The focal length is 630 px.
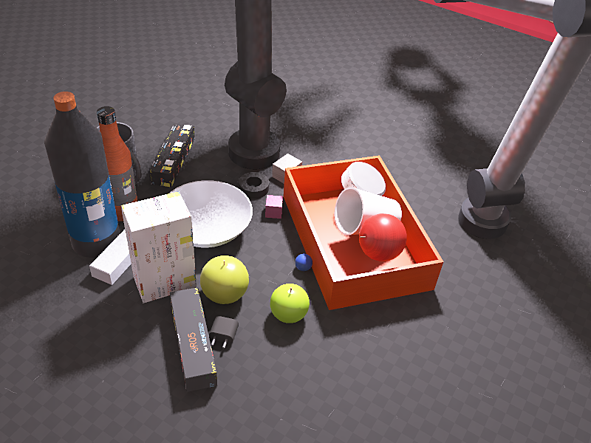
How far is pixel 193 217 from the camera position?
121.9 cm

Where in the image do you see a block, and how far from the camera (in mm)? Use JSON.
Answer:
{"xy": [112, 261], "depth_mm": 1092}

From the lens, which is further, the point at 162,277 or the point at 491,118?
the point at 491,118

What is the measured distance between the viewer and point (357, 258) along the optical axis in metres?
1.170

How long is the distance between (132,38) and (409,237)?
99.4 cm

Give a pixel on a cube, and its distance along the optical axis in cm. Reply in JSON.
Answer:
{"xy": [273, 207], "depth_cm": 121.7}

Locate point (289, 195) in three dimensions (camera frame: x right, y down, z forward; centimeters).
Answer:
(-1.2, -5.2, 123.5)

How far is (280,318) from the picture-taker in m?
1.031

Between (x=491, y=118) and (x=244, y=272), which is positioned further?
(x=491, y=118)

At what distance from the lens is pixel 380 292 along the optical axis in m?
1.087

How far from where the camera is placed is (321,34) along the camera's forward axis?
179.5cm

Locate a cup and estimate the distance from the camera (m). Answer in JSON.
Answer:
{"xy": [354, 209], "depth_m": 1.187}

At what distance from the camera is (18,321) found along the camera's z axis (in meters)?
1.025

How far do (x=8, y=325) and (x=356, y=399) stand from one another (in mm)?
571

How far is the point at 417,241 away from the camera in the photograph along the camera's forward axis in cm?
115.1

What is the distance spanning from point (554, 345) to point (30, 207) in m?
0.990

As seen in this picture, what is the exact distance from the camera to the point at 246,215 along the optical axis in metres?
1.190

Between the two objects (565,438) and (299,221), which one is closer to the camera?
(565,438)

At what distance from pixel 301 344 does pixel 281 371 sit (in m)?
0.062

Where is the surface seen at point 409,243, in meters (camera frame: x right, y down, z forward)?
(0.216, 0.041, 1.187)
